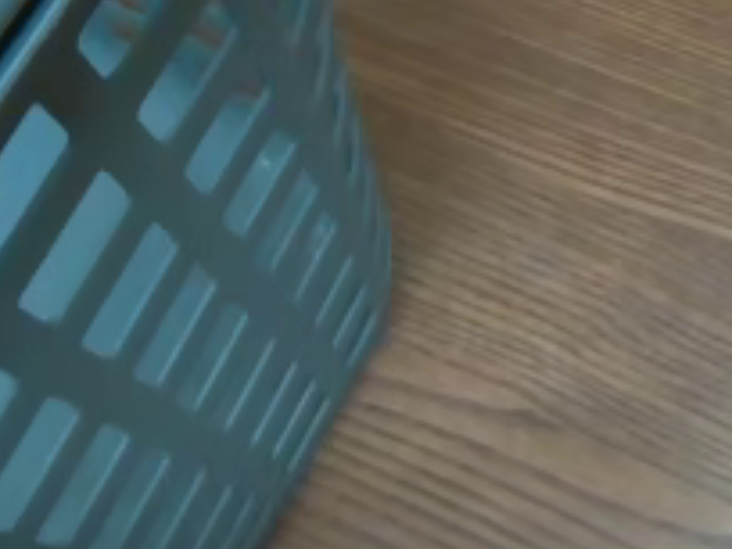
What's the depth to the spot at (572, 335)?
It's about 40.3 centimeters away.

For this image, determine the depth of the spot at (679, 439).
I'd say 38.0 centimeters.

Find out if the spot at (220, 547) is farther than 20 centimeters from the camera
yes

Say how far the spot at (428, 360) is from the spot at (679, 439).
roughly 9.2 centimeters

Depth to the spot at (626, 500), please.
I'd say 37.7 centimeters.

